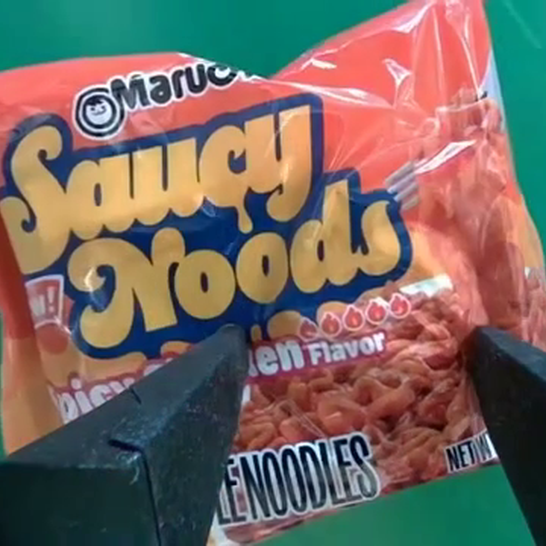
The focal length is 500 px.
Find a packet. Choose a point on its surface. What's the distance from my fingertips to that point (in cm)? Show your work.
Where the fingertips would meet: at (370, 357), depth ~ 10.9 cm
Packet: at (200, 196), depth ~ 10.5 cm
Forward = object depth - fingertip depth = 10.5 - 10.9 = -0.4 cm
Right of the fingertips ~ -3.6 cm
Down from the fingertips ~ -3.5 cm
Straight-line distance = sqrt(forward**2 + right**2 + down**2) = sqrt((-0.4)**2 + (-3.6)**2 + (-3.5)**2) = 5.0 cm
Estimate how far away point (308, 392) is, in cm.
10.5
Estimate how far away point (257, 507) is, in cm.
10.5
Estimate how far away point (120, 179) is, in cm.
10.5
